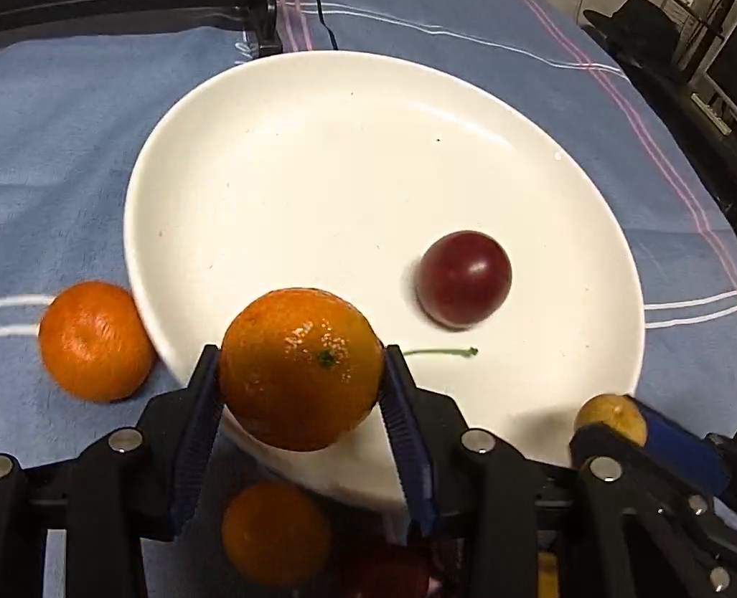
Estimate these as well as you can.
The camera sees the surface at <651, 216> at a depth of 12.1 in.
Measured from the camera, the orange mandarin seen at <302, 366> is 4.0 in away.
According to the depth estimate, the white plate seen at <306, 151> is 8.9 in from the camera.
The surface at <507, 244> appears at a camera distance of 9.3 in.
